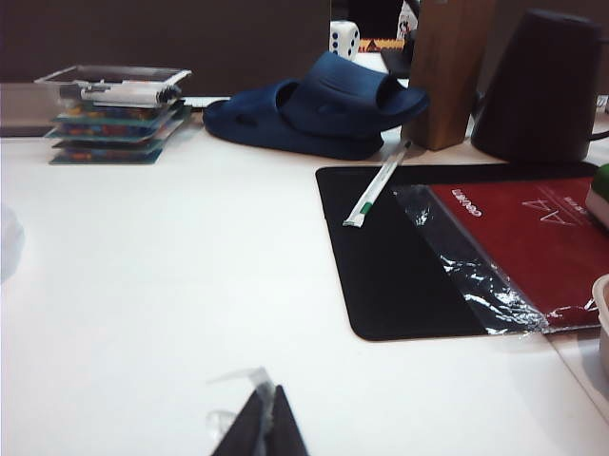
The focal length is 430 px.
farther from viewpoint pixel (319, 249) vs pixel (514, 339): pixel (319, 249)
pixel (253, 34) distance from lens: 67.9 cm
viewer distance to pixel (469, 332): 30.2 cm
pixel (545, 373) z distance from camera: 27.6 cm
